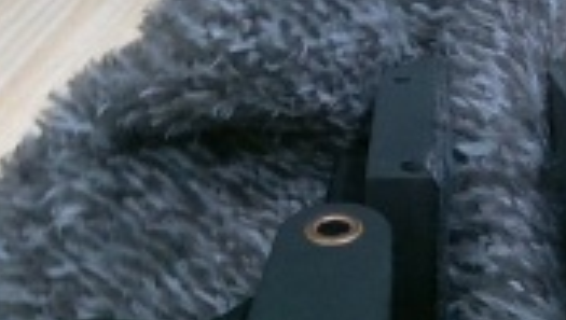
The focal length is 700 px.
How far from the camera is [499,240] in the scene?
84mm

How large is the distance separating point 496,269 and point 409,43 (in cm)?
3.4

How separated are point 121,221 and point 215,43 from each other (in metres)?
0.025

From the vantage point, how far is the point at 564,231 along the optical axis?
0.279ft

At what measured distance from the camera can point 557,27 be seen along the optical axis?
9.6cm

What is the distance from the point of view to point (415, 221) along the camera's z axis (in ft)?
0.247

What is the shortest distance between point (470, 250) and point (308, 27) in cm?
3.5

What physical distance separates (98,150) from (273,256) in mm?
35

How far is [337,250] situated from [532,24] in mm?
46

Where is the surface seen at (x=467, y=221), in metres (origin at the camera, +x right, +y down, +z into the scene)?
(0.023, 0.008, 0.086)

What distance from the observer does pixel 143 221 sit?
0.095 metres

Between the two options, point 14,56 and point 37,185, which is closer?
point 37,185

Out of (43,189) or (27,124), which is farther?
(27,124)

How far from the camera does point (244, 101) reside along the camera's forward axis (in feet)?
0.298

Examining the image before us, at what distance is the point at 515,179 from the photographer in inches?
3.41

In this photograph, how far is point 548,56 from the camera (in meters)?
0.093

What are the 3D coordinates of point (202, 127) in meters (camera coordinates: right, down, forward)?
(-0.010, -0.004, 0.093)

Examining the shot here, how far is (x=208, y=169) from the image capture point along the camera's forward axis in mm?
96

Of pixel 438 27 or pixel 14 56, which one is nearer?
pixel 438 27

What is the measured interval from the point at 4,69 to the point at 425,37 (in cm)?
19.9

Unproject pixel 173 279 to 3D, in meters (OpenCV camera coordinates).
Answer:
(-0.013, 0.015, 0.095)
